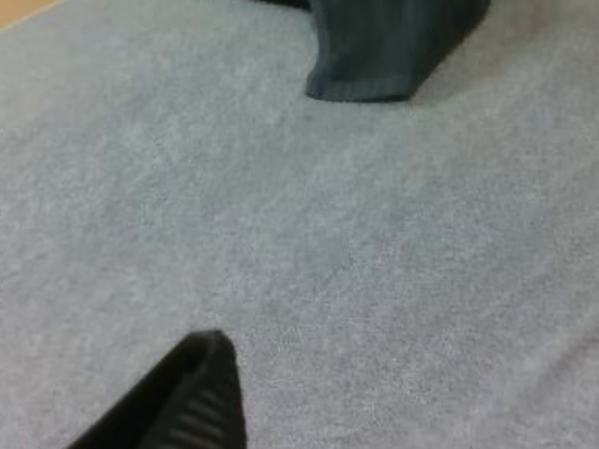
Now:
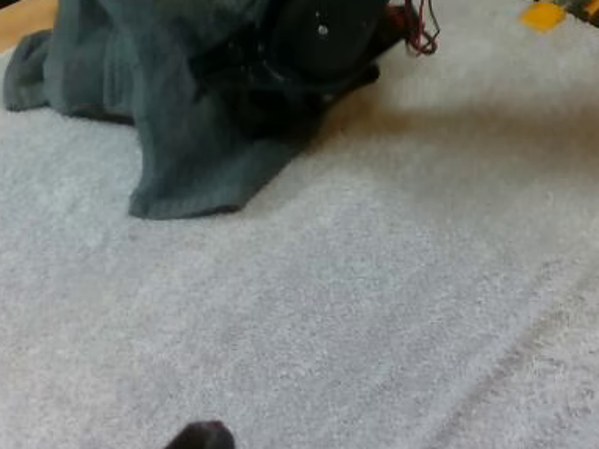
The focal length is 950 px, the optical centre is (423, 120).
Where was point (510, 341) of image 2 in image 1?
out of view
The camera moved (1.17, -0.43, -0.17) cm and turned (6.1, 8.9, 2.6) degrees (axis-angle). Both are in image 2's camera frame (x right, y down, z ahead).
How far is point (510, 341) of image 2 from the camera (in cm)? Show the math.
Match in image 1: out of view, so can't triangulate
Estimated depth ≈ 48.9 cm
